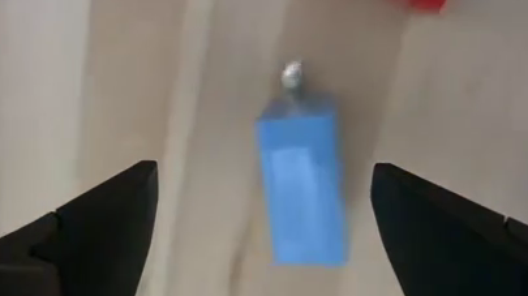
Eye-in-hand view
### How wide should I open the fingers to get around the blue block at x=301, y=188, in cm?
I'd estimate 2.9 cm.

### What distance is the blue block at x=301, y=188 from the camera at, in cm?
The depth is 15.2 cm.

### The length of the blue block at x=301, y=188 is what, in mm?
I make the blue block at x=301, y=188 about 83 mm.

